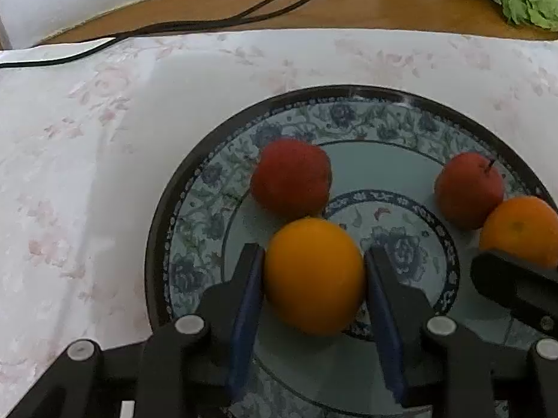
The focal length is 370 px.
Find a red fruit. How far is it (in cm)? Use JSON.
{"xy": [290, 180], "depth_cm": 13.0}
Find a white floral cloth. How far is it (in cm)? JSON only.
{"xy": [31, 242], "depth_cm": 12.8}
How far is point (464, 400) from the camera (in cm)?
5.4
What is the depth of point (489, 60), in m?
0.258
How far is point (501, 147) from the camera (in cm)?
16.7
